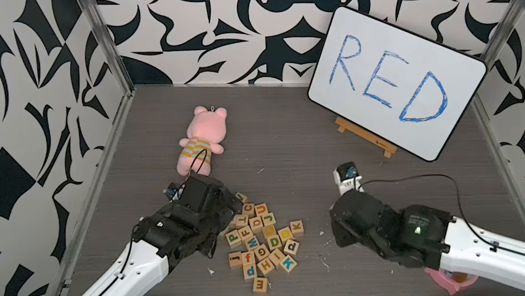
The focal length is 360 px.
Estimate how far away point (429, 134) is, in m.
0.94
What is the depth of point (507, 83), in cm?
109.5
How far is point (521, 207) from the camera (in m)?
1.01
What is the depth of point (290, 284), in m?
0.83
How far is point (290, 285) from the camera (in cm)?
83.2
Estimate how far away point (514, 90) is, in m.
1.07
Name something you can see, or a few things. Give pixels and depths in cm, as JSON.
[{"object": "wooden block brown E", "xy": [260, 284], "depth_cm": 80.9}, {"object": "small wooden easel", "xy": [389, 148], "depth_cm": 101.9}, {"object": "wooden block green P", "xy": [233, 238], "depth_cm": 87.4}, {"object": "whiteboard with RED text", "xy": [411, 91], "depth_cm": 95.1}]
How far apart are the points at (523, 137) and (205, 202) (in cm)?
91.0
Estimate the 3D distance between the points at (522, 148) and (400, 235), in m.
0.72
